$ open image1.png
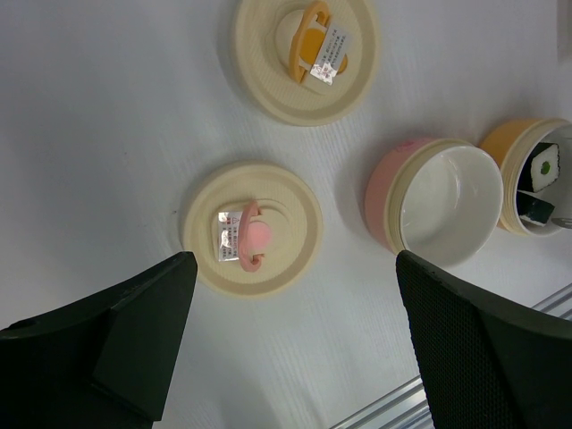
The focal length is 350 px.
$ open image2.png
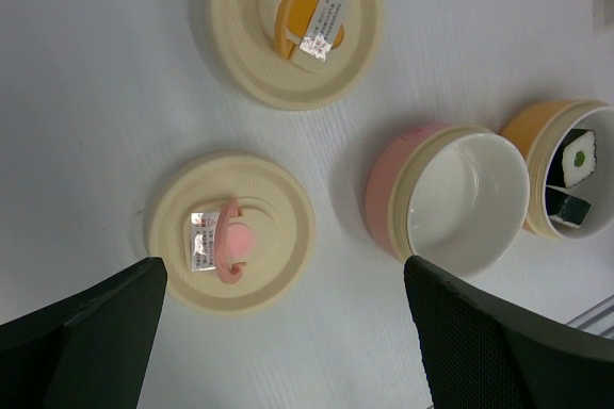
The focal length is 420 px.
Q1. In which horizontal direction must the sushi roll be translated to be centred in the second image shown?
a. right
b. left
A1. b. left

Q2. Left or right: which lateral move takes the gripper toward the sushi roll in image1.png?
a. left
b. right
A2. b. right

